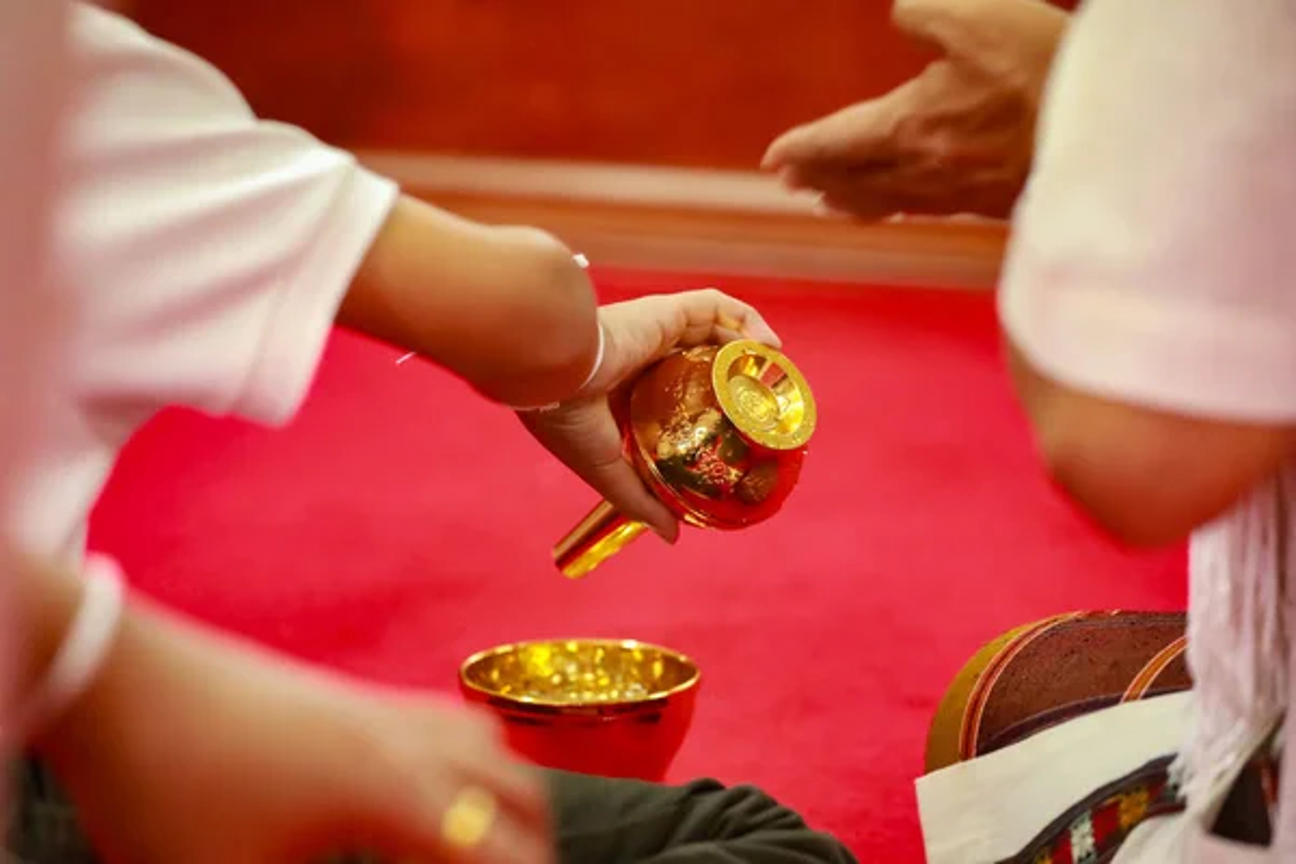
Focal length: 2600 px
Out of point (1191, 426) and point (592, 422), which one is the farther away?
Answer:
point (592, 422)
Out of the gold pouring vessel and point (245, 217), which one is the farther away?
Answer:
the gold pouring vessel
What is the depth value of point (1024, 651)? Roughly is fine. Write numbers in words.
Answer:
ninety-nine centimetres
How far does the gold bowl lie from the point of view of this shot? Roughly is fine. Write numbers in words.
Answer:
one hundred eight centimetres
